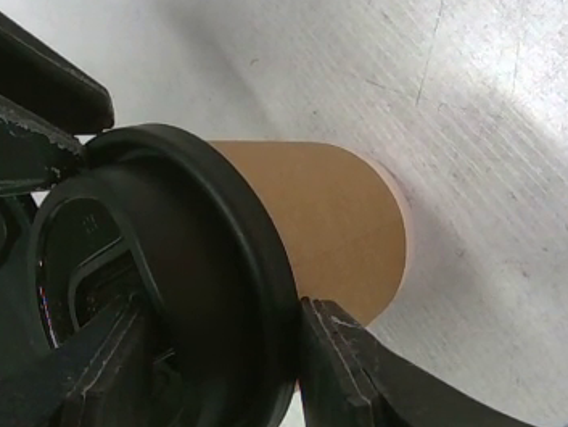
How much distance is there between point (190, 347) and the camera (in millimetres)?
127

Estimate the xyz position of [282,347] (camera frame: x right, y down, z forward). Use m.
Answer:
(-0.001, 0.028, 0.136)

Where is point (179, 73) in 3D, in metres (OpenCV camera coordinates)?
(-0.045, -0.059, 0.266)

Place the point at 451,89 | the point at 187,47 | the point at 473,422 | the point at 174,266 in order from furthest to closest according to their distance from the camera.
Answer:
the point at 187,47 > the point at 451,89 > the point at 174,266 > the point at 473,422

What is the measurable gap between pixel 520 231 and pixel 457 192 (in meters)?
0.022

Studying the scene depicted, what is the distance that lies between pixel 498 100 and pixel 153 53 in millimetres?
151

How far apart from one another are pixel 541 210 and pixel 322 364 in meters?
0.104

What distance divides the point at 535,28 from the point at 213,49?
12.2 cm

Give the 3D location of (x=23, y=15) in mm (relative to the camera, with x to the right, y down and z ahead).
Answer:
(-141, -107, 330)

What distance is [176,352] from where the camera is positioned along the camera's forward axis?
128 millimetres

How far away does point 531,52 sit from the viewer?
180 millimetres

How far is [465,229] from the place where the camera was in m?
0.202

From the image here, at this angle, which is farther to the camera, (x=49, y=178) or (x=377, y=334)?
(x=377, y=334)

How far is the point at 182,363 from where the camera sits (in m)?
0.128

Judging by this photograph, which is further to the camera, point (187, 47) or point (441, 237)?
point (187, 47)

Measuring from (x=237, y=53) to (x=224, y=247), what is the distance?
12.9cm

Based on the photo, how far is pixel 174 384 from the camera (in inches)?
5.20

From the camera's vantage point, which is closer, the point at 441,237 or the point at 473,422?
the point at 473,422

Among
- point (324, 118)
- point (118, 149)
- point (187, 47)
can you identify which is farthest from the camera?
point (187, 47)

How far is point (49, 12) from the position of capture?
31.5 cm

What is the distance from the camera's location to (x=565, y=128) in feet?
0.587

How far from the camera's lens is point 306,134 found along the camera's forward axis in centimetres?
23.2

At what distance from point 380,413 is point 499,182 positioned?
4.98 inches
